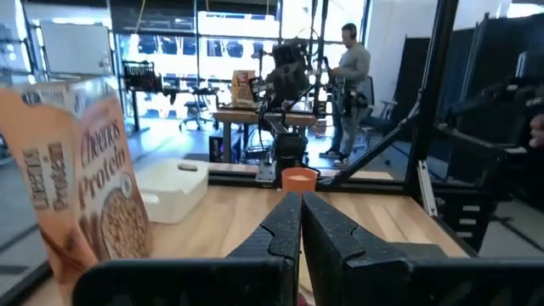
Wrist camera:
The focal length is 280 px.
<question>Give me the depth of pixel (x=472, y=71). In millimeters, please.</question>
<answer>roughly 2955 millimeters</answer>
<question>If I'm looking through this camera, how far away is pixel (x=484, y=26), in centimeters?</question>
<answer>roughly 285.3 centimeters</answer>
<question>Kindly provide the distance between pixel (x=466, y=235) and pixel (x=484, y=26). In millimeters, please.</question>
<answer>roughly 3070 millimeters</answer>
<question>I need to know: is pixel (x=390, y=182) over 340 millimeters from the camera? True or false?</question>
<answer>true</answer>
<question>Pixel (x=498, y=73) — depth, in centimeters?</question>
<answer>roughly 274.2 centimeters</answer>
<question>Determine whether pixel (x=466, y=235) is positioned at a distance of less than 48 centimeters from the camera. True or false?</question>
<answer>false</answer>
